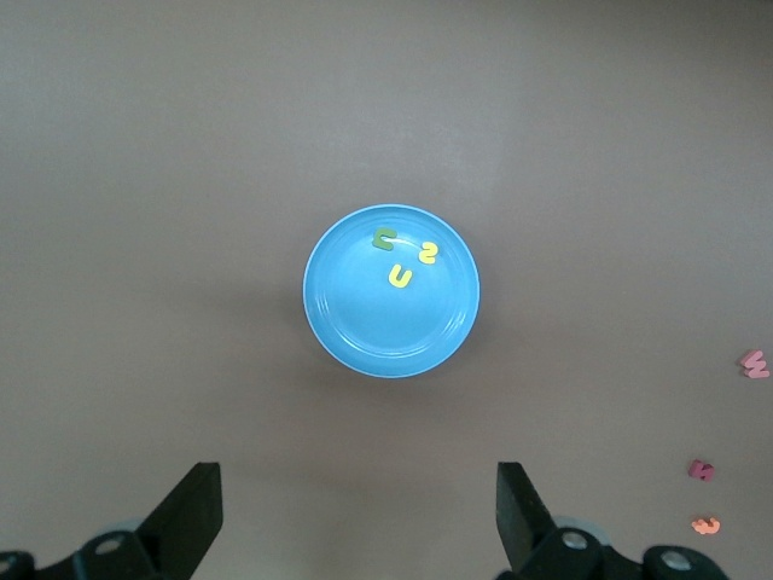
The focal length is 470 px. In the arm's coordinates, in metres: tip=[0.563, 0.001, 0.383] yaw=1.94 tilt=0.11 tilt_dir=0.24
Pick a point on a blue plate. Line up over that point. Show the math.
Blue plate: at (390, 280)
Spot straight below the gripper: (385, 284)
Gap right in the image ≈ 0.006 m
Gap up in the image ≈ 0.004 m
Image right, in the arm's axes = (cos(yaw), sin(yaw)) = (cos(1.94), sin(1.94)) = (-0.361, 0.933)
Image up, in the arm's axes = (-sin(yaw), cos(yaw)) = (-0.933, -0.361)
Move = gap right × image right + gap up × image up = 0.006 × (-0.361, 0.933) + 0.004 × (-0.933, -0.361) = (-0.006, 0.004) m
Target = tip + move = (0.563, 0.001) + (-0.006, 0.004) = (0.557, 0.005) m
Length of the move = √((-0.006)² + 0.004²) = 0.007 m
Lined up before the move (within 0.02 m)? 0.007 < 0.02, so yes
